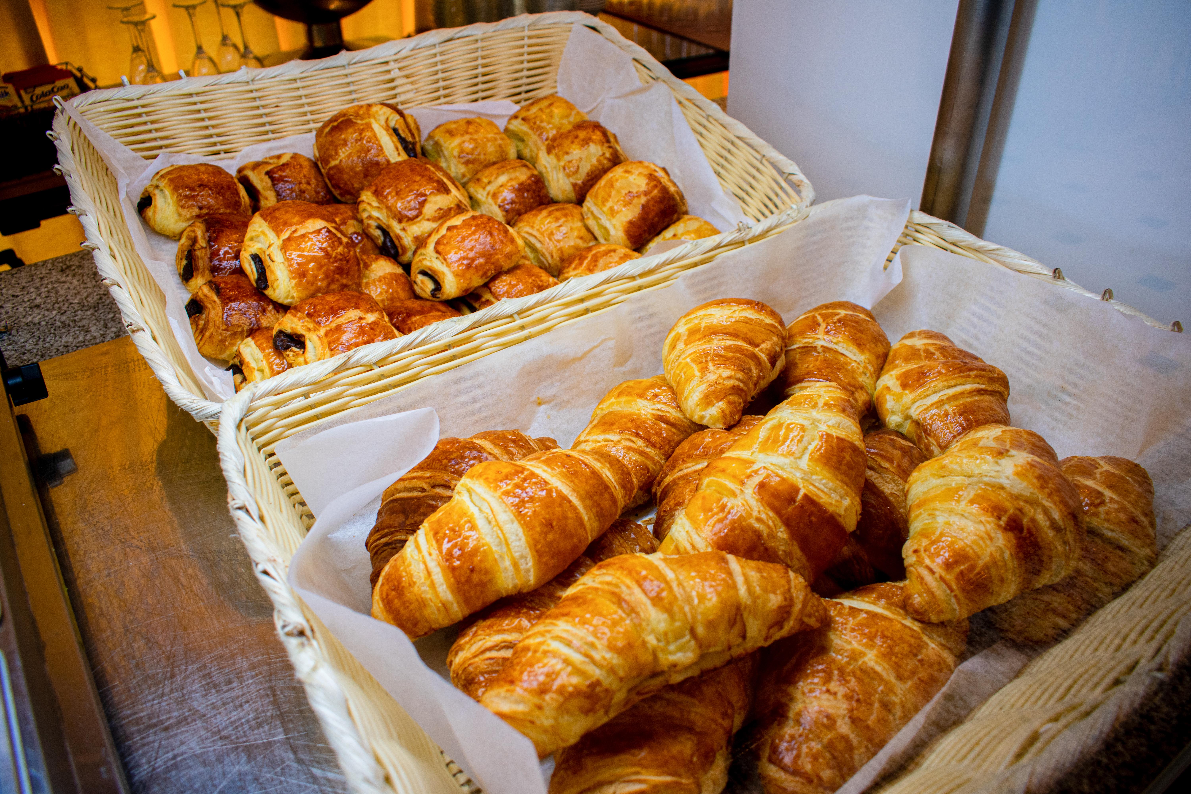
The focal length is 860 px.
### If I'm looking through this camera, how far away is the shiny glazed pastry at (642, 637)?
0.285 m

